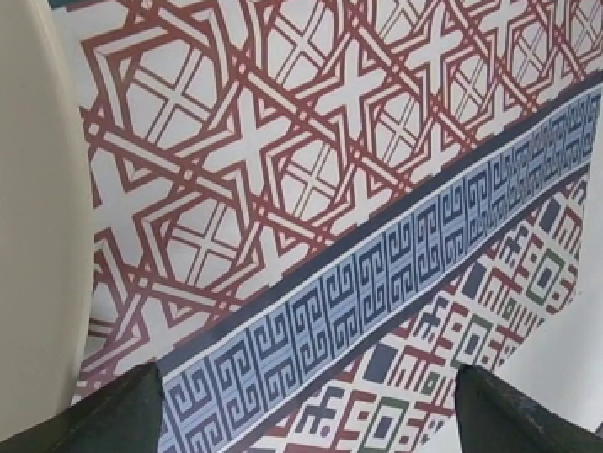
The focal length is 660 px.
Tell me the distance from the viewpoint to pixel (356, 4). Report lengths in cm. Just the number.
17.3

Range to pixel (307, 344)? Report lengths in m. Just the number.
0.204

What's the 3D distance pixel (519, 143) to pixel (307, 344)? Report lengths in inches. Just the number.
4.8

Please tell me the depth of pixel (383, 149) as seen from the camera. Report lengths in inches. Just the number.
8.0

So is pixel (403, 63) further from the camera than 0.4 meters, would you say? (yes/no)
no

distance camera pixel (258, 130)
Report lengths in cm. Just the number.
16.5

